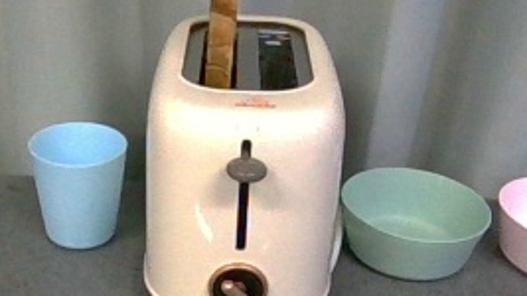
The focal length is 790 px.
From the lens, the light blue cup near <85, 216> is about 62.5 cm away.
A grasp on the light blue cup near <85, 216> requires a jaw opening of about 6.6 cm.
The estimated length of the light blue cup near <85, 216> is 10.6 cm.
